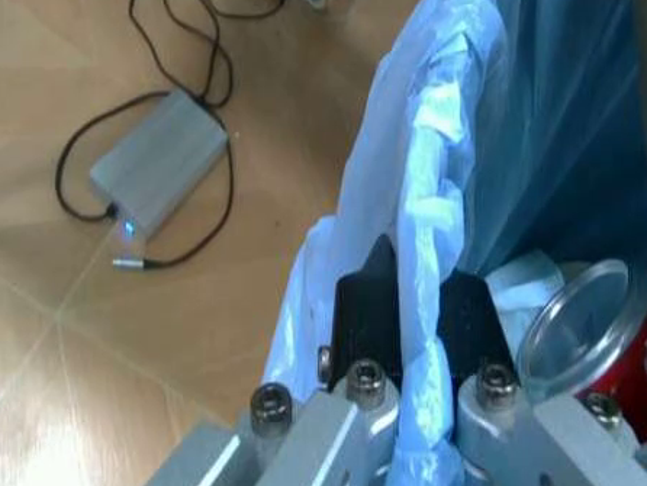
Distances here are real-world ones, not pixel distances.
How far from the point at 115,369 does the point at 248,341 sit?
23.0 centimetres

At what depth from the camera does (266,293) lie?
970 mm

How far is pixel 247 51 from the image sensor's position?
4.021 feet

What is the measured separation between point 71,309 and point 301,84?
0.679 metres

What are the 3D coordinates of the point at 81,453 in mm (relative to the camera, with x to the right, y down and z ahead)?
(-371, 245, 755)

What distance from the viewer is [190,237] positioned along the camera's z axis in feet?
3.159

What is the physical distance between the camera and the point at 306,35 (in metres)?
1.330

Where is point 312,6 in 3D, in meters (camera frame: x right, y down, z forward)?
(-0.026, -0.514, 1.388)

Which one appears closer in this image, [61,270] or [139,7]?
[61,270]

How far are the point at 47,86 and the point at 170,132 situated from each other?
0.245m

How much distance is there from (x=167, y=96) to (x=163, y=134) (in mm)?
83

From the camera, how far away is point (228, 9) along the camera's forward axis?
4.135 feet

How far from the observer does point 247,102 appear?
1157 mm

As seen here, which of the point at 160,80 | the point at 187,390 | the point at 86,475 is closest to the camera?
the point at 86,475

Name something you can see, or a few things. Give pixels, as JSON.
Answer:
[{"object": "crushed red can", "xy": [601, 348]}]

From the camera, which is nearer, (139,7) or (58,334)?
(58,334)

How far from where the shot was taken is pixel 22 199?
88.2 cm

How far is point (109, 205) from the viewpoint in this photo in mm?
928
